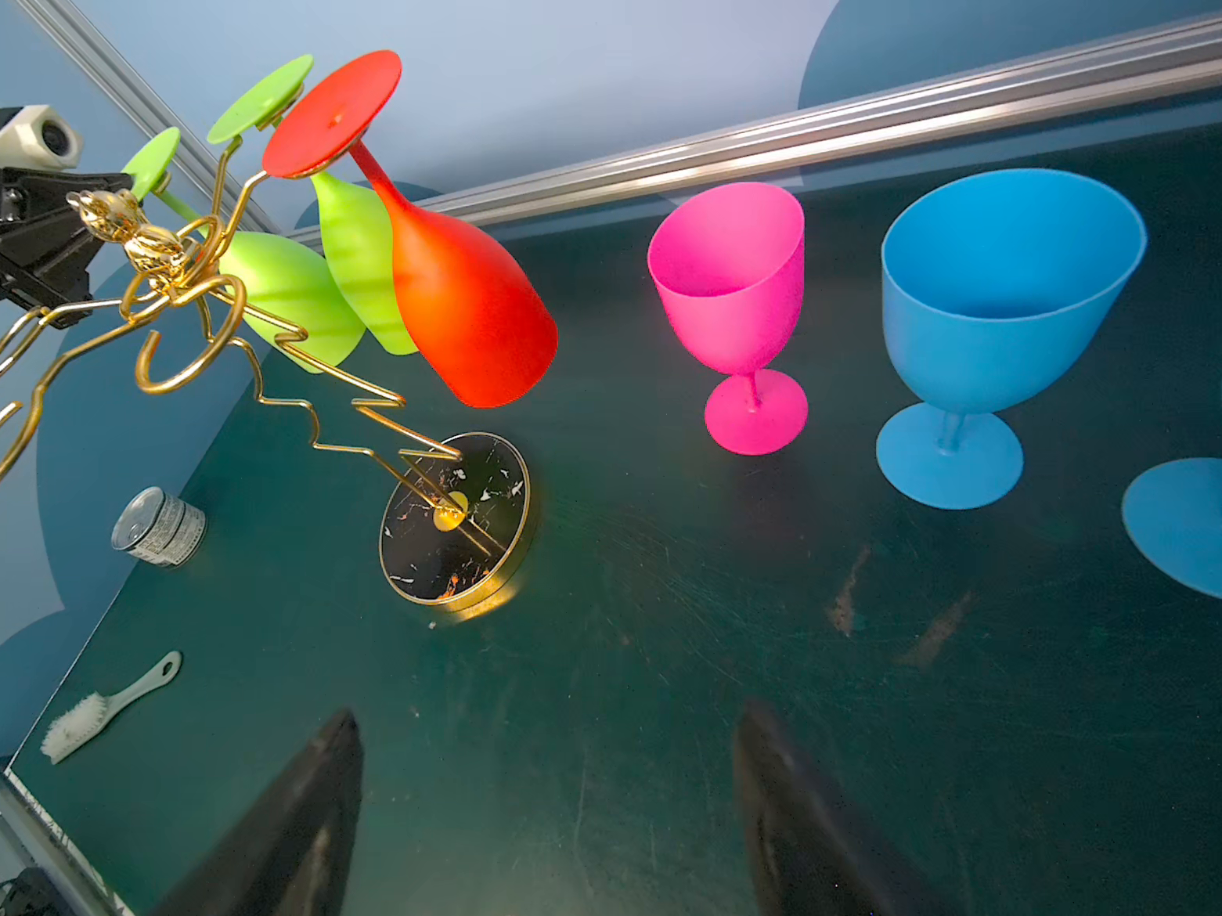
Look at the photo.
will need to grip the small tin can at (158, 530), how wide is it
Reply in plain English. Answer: The small tin can at (158, 530) is roughly 0.095 metres across.
